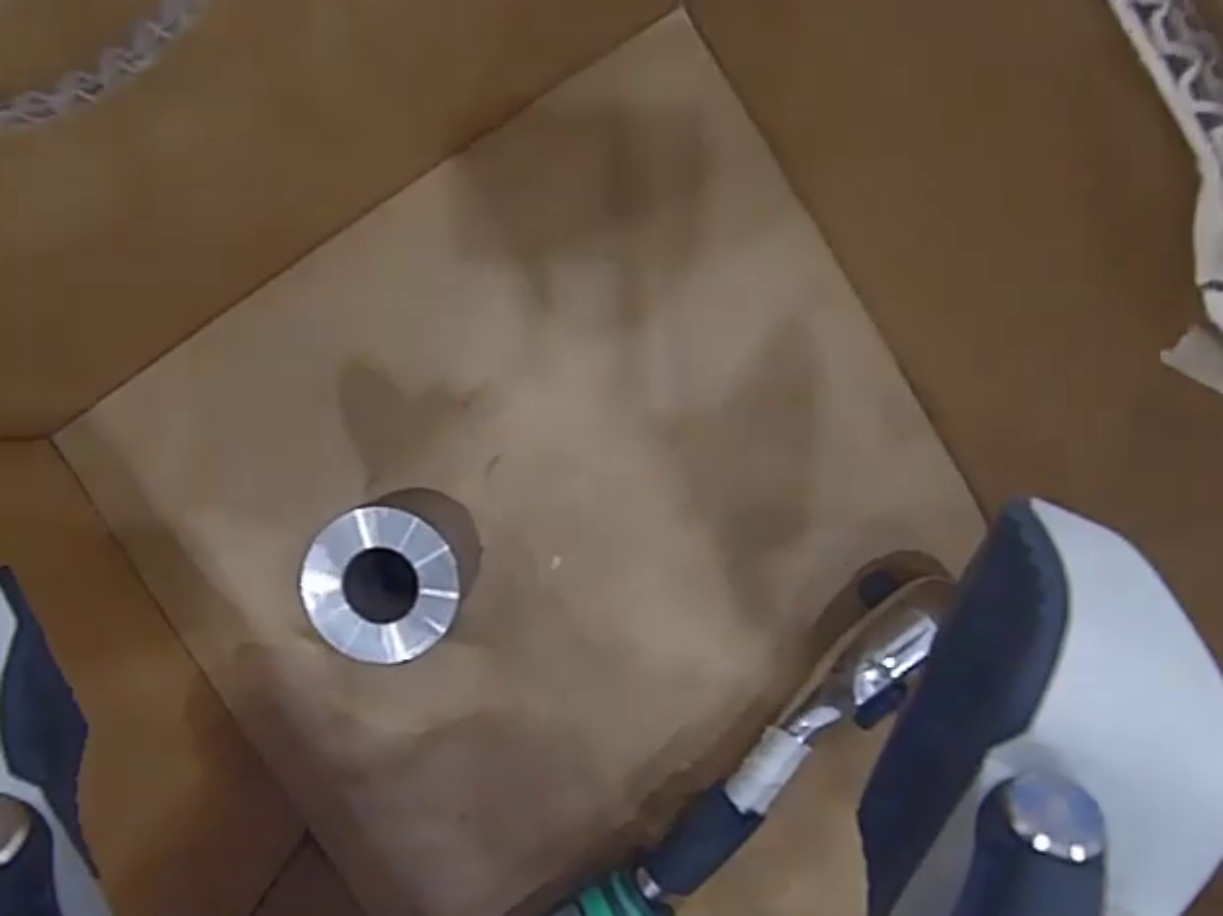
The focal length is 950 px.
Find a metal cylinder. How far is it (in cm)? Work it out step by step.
Pixel: (386, 576)
Edges: (300, 578), (472, 578)
Apparent span = 472 - 300 = 172 px
True span ~ 4.2 cm
Depth = focal length * true span / apparent span = 950 * 4.2 / 172 = 23.2 cm
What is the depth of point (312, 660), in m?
0.280
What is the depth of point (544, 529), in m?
0.272
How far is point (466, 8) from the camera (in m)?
0.186
